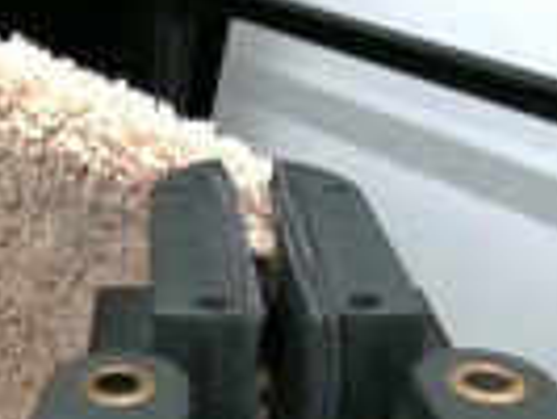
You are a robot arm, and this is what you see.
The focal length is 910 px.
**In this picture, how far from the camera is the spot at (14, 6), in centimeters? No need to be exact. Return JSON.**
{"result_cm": 136}

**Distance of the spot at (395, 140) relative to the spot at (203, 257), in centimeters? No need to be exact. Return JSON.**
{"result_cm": 143}

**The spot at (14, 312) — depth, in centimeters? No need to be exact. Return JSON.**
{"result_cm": 16}

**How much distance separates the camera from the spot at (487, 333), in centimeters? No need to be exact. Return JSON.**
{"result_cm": 149}

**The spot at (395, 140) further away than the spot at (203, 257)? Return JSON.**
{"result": true}

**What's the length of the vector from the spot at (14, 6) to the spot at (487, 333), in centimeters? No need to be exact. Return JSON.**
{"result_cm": 90}

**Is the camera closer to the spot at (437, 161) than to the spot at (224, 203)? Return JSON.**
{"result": false}

